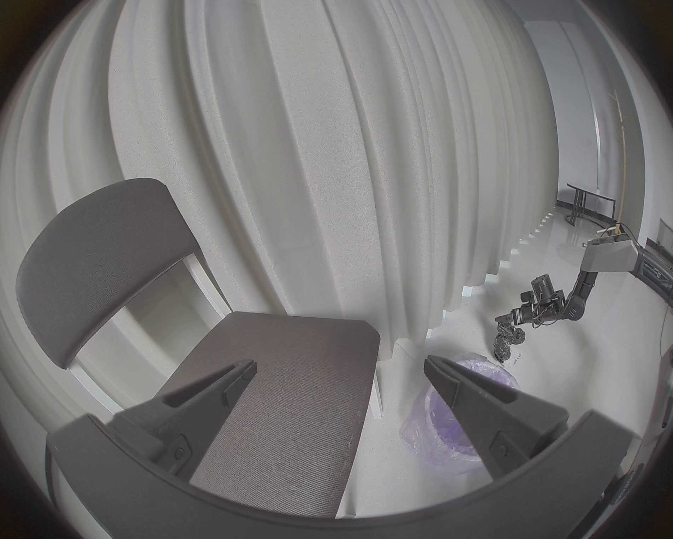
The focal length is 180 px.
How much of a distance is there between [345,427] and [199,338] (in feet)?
1.457

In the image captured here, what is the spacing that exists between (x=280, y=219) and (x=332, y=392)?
307 millimetres

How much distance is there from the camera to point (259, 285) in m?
0.416

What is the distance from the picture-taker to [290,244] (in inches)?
14.66

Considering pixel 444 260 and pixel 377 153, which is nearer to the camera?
pixel 377 153

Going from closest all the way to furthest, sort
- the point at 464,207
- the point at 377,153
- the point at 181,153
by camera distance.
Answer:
the point at 181,153, the point at 377,153, the point at 464,207

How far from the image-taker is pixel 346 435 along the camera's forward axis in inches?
6.27

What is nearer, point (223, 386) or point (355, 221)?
point (223, 386)

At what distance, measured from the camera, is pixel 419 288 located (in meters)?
0.543

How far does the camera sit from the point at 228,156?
245mm

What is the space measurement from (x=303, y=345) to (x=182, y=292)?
0.340 meters

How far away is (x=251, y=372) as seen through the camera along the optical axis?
0.087m

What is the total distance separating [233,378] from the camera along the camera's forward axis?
0.070 m

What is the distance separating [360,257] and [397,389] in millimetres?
493

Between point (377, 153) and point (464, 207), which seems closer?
point (377, 153)

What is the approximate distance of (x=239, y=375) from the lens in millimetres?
75

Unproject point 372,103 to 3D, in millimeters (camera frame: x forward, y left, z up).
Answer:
(330, -84, 383)

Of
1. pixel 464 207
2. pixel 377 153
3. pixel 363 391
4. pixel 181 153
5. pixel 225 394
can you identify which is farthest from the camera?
pixel 464 207

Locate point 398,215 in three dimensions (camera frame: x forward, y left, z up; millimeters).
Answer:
(473, -167, 147)

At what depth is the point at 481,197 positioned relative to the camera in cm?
60.6

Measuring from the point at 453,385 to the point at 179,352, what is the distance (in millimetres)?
543

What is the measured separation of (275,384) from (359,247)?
33.5cm

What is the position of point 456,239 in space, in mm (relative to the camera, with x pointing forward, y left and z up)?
(583, -430, 108)
